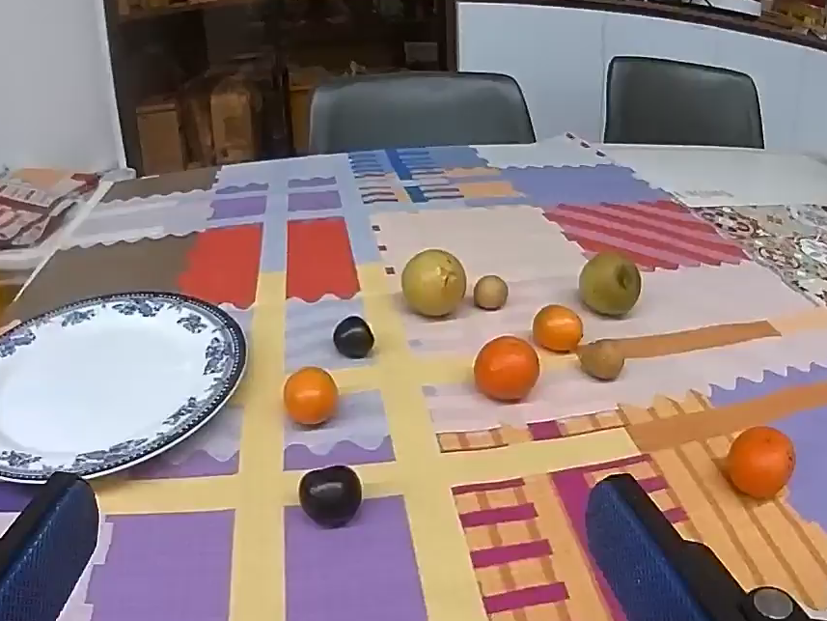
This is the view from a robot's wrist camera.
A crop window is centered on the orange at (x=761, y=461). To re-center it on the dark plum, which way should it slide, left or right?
Left.
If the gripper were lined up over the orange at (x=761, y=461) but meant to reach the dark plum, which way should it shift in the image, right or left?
Left.
